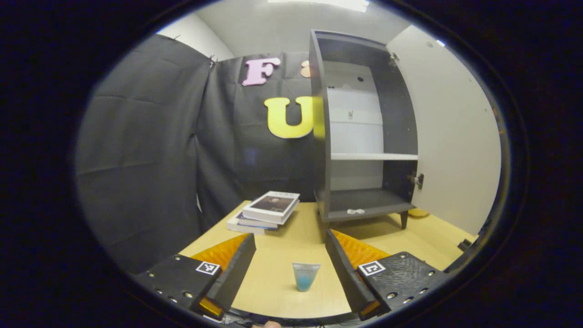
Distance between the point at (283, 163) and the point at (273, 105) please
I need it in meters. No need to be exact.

0.16

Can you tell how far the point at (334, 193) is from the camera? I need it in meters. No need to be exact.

0.22

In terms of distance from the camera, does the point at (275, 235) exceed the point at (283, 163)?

no

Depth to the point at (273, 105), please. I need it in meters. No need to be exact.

0.31

